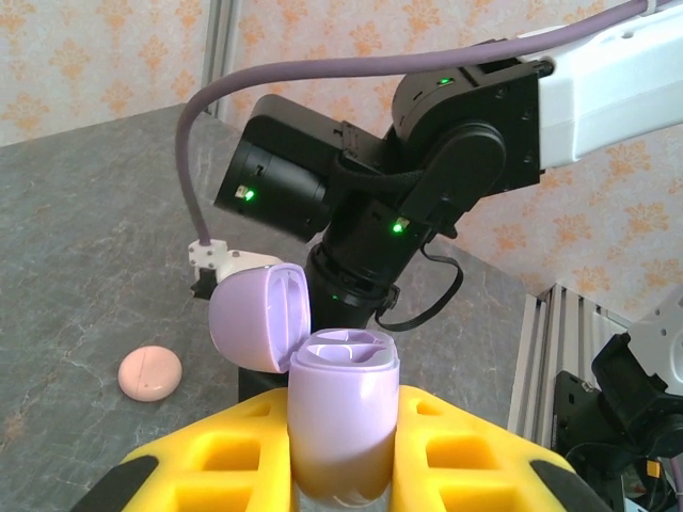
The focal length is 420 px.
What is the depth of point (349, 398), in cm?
6.8
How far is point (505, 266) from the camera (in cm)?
73.2
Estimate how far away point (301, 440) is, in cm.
7.0
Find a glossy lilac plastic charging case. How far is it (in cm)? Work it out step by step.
Location: (343, 402)
Edge pixels: (260, 268), (388, 484)
Apparent size = √((388 - 260)² + (484 - 268)²) = 251 px
True size ≈ 4.4 cm
Depth = focal length · true size / apparent size = 420 · 4.4 / 251 = 7.4 cm
